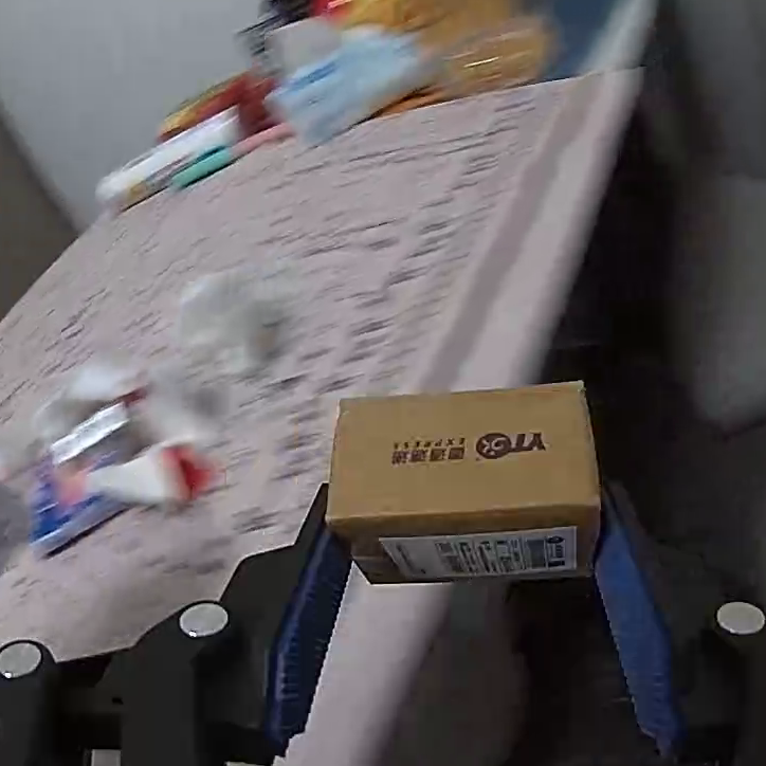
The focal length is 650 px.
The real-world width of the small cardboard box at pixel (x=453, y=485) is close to 4.3cm.
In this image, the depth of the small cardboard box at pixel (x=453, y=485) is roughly 10.2cm.
